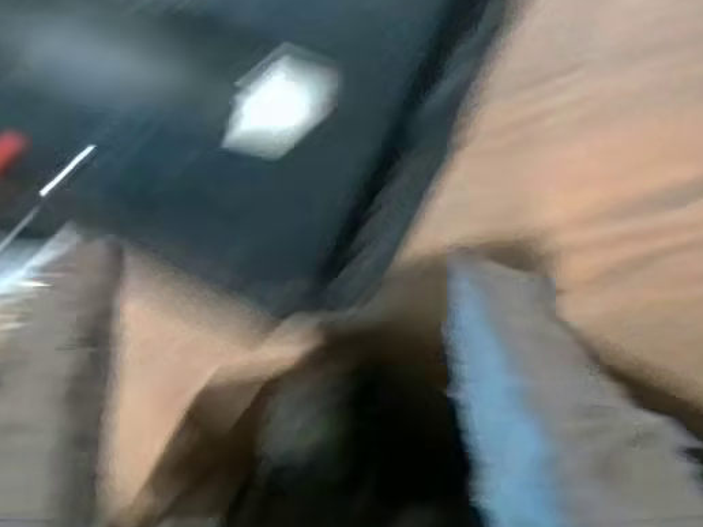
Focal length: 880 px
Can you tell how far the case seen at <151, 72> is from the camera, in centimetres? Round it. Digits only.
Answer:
37
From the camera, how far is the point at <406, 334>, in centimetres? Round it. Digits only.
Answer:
63
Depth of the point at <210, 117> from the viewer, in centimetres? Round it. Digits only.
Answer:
38
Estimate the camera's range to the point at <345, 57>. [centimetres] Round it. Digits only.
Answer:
36
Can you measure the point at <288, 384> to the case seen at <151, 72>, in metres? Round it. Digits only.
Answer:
0.30
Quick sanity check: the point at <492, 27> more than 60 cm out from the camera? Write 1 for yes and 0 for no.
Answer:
0
